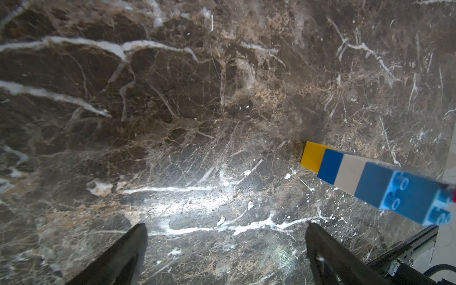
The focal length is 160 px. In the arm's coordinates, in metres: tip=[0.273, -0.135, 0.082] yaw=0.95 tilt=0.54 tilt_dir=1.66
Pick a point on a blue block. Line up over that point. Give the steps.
Blue block: at (333, 156)
Spot straight below the gripper: (196, 187)
Error right in the image ≈ 0.133 m
Error up in the image ≈ 0.027 m
Image right, in the arm's axes = (cos(yaw), sin(yaw)) = (cos(0.95), sin(0.95)) = (0.582, 0.813)
Image up, in the arm's axes = (-sin(yaw), cos(yaw)) = (-0.813, 0.582)
Move = error right × image right + error up × image up = 0.133 × (0.582, 0.813) + 0.027 × (-0.813, 0.582) = (0.055, 0.124) m
New position = tip + move = (0.273, -0.135) + (0.055, 0.124) = (0.328, -0.011) m
Length of the move = √(0.055² + 0.124²) = 0.136 m
Already lined up (within 0.02 m)? 0.136 ≥ 0.02, so no
